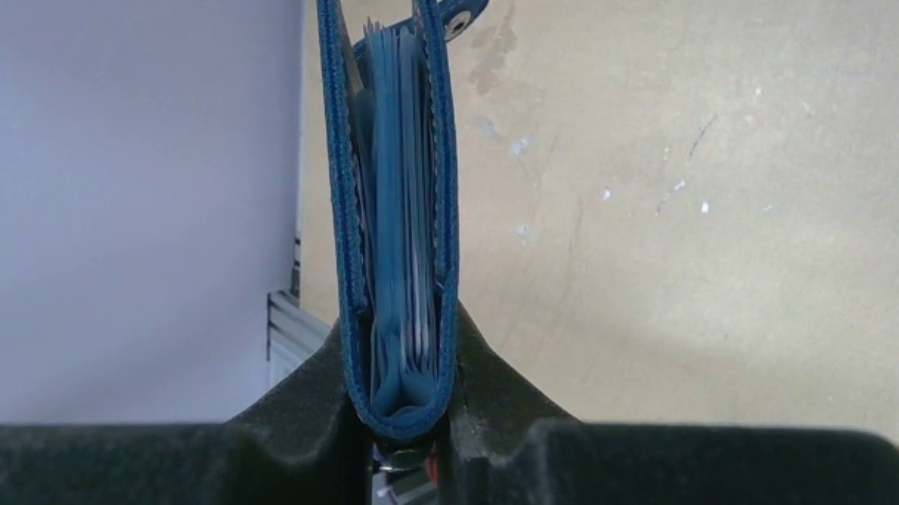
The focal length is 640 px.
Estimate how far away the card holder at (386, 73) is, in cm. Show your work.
Physical span ≈ 6.3 cm
Edge pixels: (394, 446), (402, 21)
Span in the image = √((402 - 394)² + (446 - 21)²) = 425 px
Depth = focal length × physical span / span in the image = 640 × 6.3 / 425 = 9.5 cm
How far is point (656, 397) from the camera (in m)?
0.451
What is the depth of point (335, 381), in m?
0.093
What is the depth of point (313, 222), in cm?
76.5
